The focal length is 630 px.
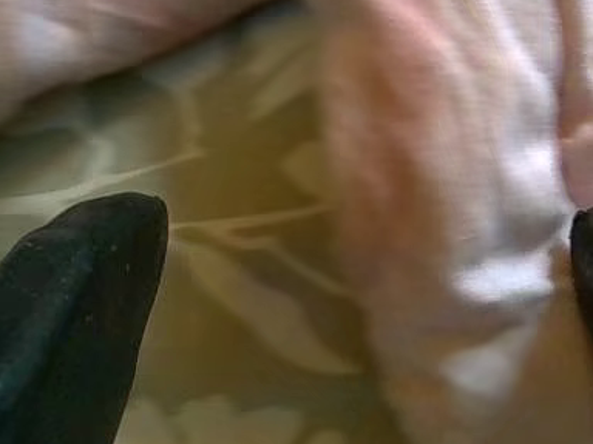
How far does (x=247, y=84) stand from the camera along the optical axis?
13.6 cm

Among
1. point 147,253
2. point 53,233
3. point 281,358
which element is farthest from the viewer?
point 281,358

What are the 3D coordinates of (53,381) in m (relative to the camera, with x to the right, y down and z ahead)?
(-0.024, 0.016, 0.064)

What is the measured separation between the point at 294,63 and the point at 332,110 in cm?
5.4

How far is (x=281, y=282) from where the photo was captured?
5.12 inches

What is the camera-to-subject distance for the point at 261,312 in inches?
5.17

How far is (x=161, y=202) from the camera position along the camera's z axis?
0.110 m

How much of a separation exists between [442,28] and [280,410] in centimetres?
8.8

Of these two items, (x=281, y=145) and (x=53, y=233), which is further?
(x=281, y=145)

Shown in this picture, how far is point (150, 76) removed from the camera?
13.7 cm

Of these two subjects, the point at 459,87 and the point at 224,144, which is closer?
the point at 459,87

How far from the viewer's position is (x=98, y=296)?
0.074m

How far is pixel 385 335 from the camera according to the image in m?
0.093

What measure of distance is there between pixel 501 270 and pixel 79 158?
0.094 m

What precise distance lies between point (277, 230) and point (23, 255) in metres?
0.064

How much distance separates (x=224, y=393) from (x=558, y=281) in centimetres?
7.5

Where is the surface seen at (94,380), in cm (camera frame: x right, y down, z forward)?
(-2.3, 1.8, 7.5)

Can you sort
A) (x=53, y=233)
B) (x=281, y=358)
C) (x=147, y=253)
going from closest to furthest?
1. (x=53, y=233)
2. (x=147, y=253)
3. (x=281, y=358)

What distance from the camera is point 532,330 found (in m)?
0.092

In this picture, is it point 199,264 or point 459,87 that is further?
point 199,264

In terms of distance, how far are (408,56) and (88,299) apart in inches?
1.96

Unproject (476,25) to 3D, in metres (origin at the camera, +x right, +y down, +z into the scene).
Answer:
(0.024, -0.026, 0.080)

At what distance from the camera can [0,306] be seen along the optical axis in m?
0.065
